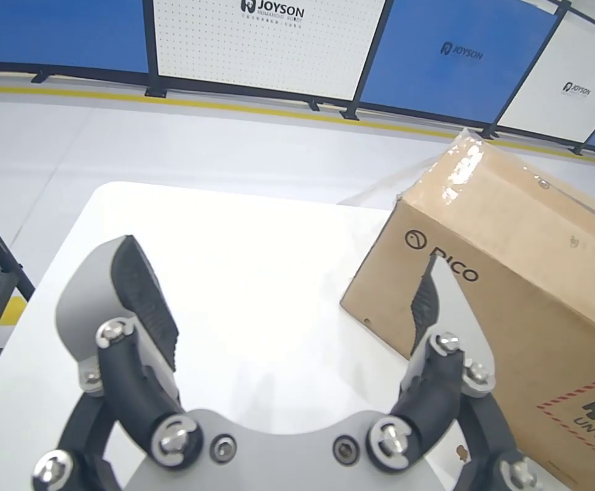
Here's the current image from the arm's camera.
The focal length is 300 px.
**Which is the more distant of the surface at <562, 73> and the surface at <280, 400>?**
The surface at <562, 73>.

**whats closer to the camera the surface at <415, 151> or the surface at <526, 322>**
The surface at <526, 322>.

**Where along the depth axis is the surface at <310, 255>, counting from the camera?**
400mm.

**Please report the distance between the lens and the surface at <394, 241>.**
258mm.

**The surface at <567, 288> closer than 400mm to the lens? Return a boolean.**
True

